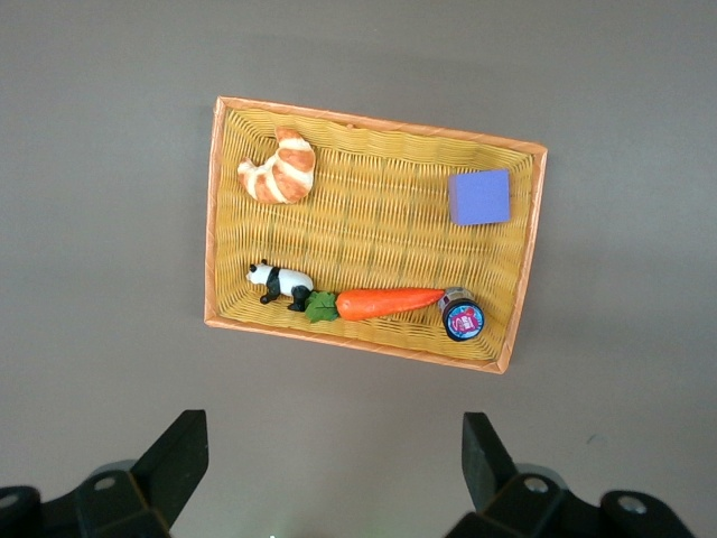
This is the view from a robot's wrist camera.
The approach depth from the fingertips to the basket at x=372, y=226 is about 43.1 centimeters.
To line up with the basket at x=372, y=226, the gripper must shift right.
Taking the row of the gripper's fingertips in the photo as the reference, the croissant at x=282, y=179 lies above it.
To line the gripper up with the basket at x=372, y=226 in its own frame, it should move 2.4 centimeters to the right and 8.8 centimeters up.
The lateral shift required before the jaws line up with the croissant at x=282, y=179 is 8.8 centimeters to the left.
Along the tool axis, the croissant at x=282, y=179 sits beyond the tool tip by 38.3 centimeters.
